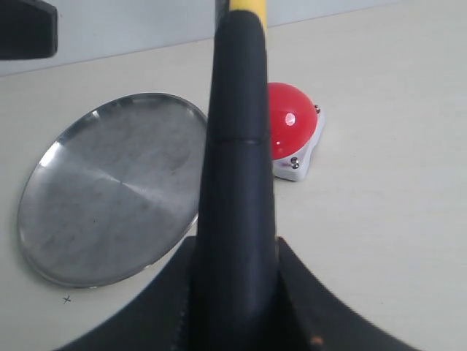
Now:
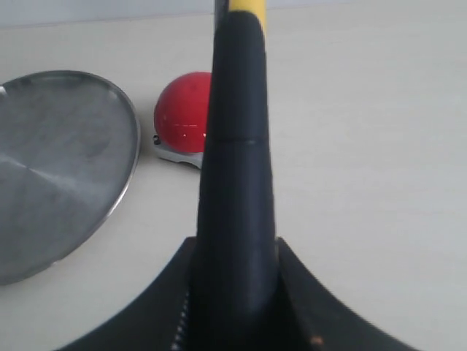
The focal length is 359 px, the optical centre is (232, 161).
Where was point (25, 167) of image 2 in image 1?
[118, 181]
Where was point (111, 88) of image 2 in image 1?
[187, 105]
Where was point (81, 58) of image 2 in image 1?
[158, 81]
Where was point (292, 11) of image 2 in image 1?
[358, 14]
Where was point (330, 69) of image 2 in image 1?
[403, 69]
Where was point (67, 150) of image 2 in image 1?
[152, 164]
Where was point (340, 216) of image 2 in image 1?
[424, 219]
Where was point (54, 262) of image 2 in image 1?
[146, 266]
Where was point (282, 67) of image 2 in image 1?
[351, 71]
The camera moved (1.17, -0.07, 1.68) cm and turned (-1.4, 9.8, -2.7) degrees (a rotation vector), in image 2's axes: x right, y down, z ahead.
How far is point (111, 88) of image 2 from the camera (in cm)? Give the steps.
In image 1: (187, 105)
Lens distortion: small
With the camera's turn undone = (187, 105) rotated by (1.4, -9.8, 2.7) degrees = (125, 90)
Shift in x = 125 - 111 = 14 px
Pixels from centre = 125 - 232 = -107 px
Depth = (focal length × move right - pixels from centre × move ahead) / shift = (359 × 1.17 - (-107) × 1.68) / 14 = (420.03 - (-179.76)) / 14 = 599.79 / 14 = 42.8 cm
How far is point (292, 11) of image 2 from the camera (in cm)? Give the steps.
In image 1: (358, 14)
Lens distortion: small
With the camera's turn undone = (358, 14) rotated by (1.4, -9.8, 2.7) degrees = (300, 15)
Shift in x = 300 - 292 = 8 px, too small to triangulate
Estimated depth ≈ 47.1 cm
